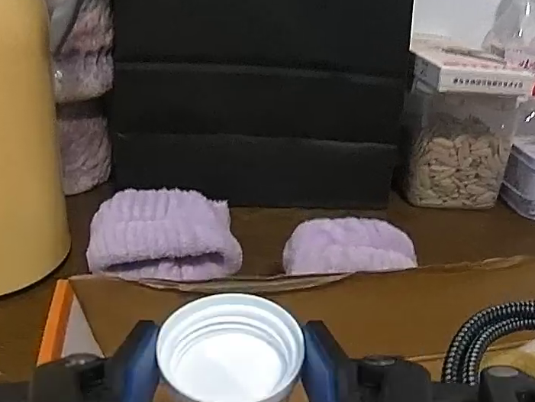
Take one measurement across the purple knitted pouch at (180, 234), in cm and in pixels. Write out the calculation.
Physical size ≈ 9.8 cm
Edge pixels: (91, 230), (233, 237)
Apparent size = √((233 - 91)² + (237 - 230)²) = 142 px
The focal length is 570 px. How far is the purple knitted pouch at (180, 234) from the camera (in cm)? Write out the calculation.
Depth = focal length × physical size / apparent size = 570 × 9.8 / 142 = 39.3 cm
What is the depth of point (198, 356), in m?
0.135
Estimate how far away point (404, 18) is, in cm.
45.0
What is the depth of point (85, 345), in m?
0.271
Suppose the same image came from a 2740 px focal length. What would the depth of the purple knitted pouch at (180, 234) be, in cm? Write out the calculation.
Depth = focal length × physical size / apparent size = 2740 × 9.8 / 142 = 189.1 cm
